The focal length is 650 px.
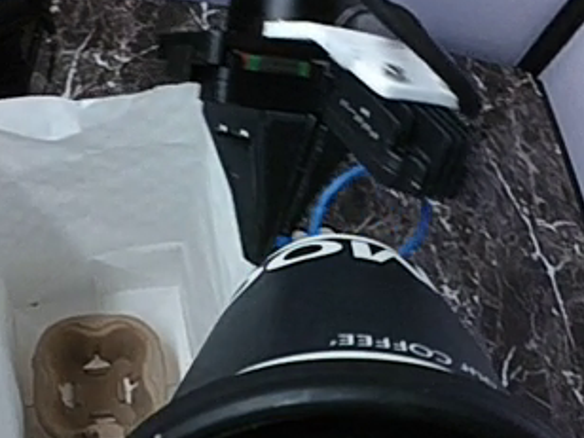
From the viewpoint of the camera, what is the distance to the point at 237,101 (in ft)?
0.80

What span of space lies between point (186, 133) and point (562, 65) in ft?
2.48

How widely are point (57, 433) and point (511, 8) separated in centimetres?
84.0

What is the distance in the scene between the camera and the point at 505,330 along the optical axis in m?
0.68

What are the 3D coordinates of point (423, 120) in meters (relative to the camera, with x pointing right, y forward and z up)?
(0.040, 0.195, 0.031)

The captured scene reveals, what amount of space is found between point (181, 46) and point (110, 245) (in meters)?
0.23

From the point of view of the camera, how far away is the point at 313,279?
12.9 centimetres

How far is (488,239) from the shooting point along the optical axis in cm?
73.9

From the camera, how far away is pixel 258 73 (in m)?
0.24

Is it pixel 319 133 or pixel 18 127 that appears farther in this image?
pixel 18 127

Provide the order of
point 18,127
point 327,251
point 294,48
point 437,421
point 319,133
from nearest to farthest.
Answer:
point 437,421, point 327,251, point 294,48, point 319,133, point 18,127

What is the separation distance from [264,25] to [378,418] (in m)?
0.21

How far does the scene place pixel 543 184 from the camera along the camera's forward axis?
32.50 inches

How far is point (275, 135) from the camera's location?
0.26 m

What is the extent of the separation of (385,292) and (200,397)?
0.167 ft

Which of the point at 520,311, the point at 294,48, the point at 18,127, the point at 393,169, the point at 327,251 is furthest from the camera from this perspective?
the point at 520,311

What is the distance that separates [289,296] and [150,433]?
4.5 cm

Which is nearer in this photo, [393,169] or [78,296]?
[393,169]

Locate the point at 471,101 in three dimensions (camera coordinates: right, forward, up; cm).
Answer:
(6.1, 21.5, 4.1)

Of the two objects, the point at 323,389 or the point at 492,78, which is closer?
the point at 323,389

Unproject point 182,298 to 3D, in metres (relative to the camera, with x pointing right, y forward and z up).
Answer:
(-0.090, 0.527, -0.064)

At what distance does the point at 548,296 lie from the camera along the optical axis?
722mm

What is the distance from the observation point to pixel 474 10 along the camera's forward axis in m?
0.92
